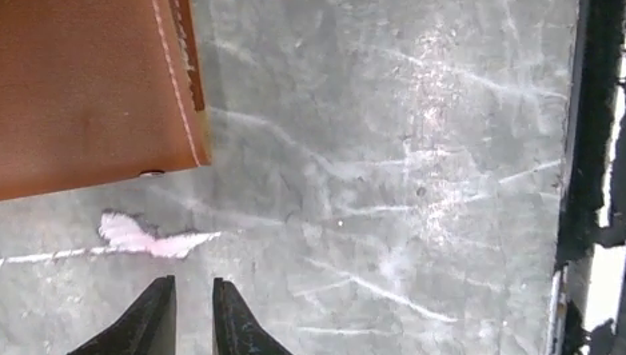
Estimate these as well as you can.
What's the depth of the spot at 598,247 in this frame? Approximately 0.187 m.
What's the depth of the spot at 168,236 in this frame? Approximately 0.167 m.
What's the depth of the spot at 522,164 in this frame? Approximately 0.175 m.
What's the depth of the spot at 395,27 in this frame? Approximately 0.157 m.
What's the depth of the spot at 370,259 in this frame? Approximately 0.178 m.
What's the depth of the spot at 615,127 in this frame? Approximately 0.174 m.
